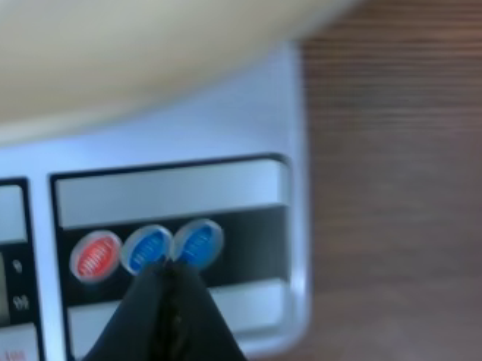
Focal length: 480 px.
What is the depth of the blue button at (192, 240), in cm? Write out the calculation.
True size ≈ 1.4 cm
Edge pixels: (175, 233), (220, 251)
Apparent size = sqrt((220 - 175)^2 + (251 - 233)^2) = 48 px
Distance from the camera = focal length * true size / apparent size = 480 * 1.4 / 48 = 14.0 cm
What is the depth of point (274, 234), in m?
0.14
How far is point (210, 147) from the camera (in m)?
0.13
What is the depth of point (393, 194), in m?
0.17
